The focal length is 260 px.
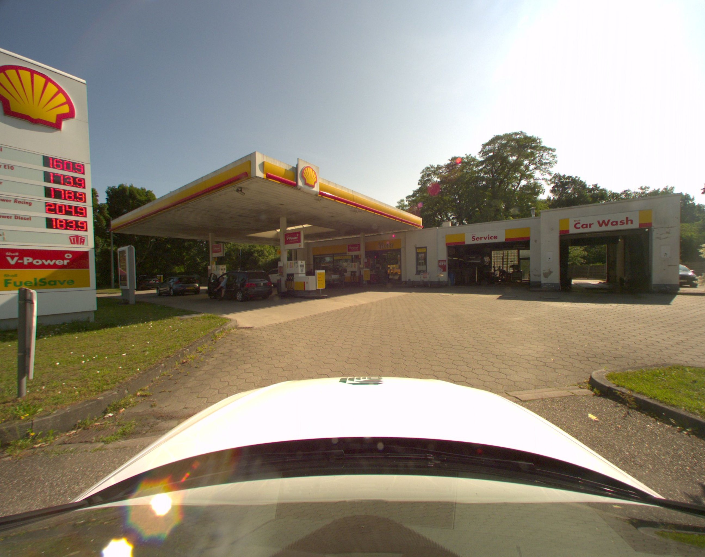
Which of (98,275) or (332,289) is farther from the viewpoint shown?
(332,289)

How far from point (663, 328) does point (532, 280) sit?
12157mm

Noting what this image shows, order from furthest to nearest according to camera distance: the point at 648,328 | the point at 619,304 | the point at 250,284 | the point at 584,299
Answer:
the point at 250,284, the point at 584,299, the point at 619,304, the point at 648,328

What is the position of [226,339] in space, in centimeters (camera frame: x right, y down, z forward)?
(-309, 146, 622)

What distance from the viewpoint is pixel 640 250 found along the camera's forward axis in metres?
13.8

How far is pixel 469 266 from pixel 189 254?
3411cm

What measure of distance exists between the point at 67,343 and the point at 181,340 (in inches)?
94.4

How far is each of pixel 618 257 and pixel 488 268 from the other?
9.29m

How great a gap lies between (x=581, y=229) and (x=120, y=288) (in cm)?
2363

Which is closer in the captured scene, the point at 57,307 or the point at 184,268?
the point at 57,307

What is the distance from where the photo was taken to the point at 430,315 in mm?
8545

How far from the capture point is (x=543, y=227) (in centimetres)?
1504

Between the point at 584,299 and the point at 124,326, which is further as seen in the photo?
the point at 584,299

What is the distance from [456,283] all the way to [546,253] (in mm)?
7326

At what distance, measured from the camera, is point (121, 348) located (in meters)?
5.18

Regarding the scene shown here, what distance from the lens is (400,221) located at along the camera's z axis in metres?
18.4

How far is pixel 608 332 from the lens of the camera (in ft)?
19.4

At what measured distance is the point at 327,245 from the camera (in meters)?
27.4

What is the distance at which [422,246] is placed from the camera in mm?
21181

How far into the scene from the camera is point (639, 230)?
45.3 ft

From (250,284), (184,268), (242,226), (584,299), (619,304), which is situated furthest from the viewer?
(184,268)

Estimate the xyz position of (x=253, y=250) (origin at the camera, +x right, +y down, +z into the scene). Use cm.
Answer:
(-1396, -356, 3551)

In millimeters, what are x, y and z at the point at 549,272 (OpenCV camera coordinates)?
(10888, -243, 14951)
